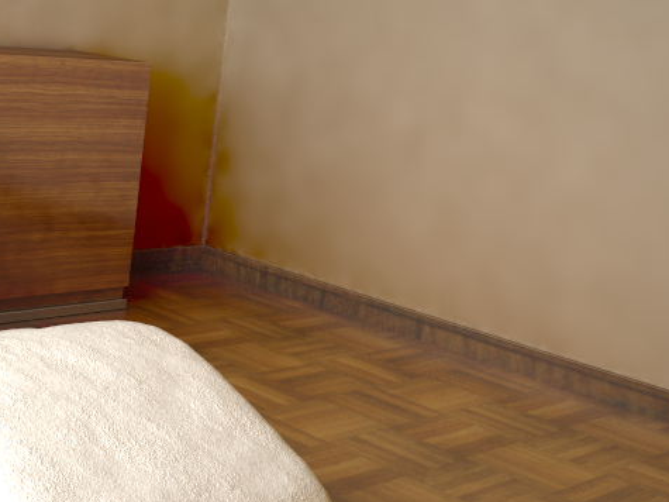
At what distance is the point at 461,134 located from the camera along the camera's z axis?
451cm

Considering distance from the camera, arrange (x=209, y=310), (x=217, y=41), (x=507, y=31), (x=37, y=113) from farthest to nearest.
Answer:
(x=217, y=41)
(x=209, y=310)
(x=507, y=31)
(x=37, y=113)

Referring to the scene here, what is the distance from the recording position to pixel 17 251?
13.5 feet

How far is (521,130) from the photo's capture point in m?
4.35

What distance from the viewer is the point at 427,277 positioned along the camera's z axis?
466 centimetres

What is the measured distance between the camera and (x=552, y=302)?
434cm

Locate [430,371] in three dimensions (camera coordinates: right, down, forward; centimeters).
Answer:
(31, 39, 430)

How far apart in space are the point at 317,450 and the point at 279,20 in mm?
2180

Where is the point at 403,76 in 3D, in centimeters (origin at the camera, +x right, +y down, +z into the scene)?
(26, -64, 465)

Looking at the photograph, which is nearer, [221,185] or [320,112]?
[320,112]

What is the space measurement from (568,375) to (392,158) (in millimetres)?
996

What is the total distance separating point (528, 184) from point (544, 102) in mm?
284

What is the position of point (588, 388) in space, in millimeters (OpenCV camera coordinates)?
(808, 427, 4274)

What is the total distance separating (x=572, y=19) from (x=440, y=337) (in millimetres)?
1233

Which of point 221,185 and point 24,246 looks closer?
point 24,246

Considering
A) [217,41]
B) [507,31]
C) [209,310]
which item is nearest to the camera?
[507,31]

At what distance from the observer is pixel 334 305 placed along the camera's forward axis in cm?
494

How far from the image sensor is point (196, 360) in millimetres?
2308

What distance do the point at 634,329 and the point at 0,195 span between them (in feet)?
6.79

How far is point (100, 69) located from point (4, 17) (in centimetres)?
48

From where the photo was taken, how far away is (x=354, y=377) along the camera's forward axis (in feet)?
13.5

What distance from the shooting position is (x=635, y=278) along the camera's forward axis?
13.6 feet

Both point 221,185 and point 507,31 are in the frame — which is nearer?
point 507,31
